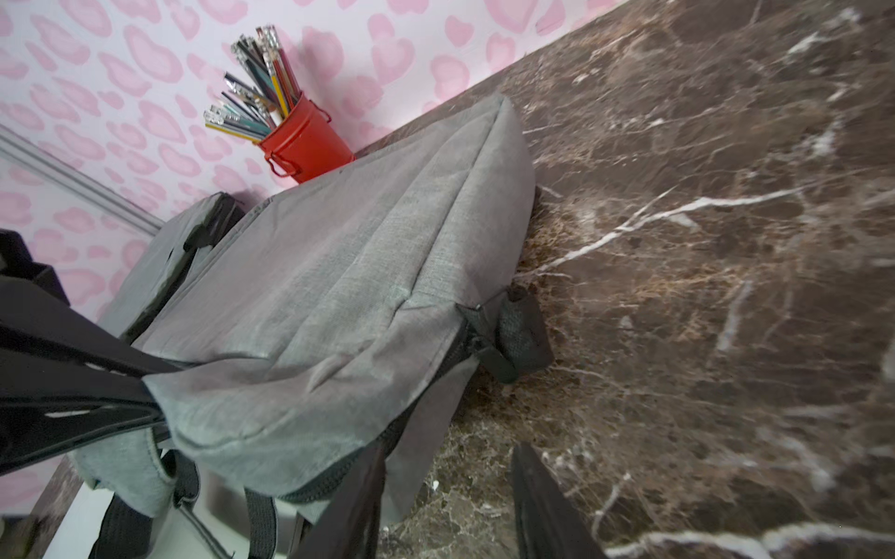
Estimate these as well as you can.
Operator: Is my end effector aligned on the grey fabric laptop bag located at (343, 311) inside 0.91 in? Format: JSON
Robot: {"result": false}
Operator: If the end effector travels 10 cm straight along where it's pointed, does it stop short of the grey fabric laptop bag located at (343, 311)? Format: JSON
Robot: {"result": false}
